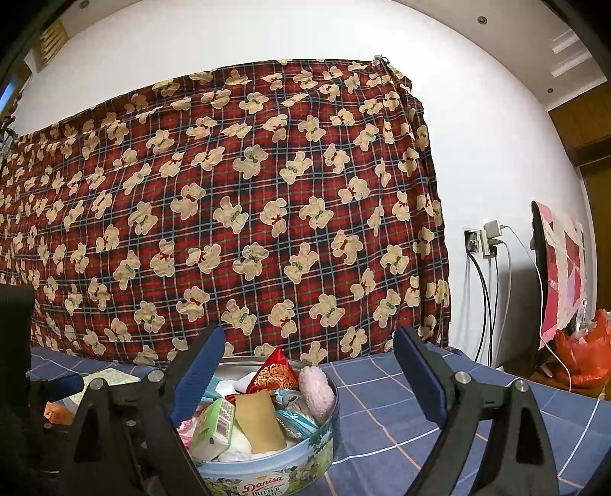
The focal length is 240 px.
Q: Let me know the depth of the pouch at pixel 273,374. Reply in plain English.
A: The pouch at pixel 273,374 sits 301 mm from the camera.
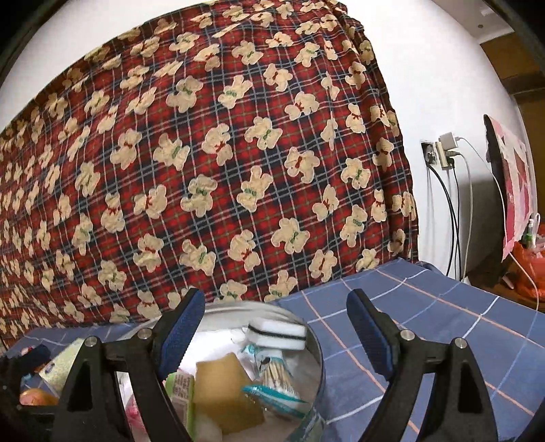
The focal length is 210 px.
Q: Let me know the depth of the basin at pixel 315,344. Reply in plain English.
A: The basin at pixel 315,344 sits 186 mm from the camera.
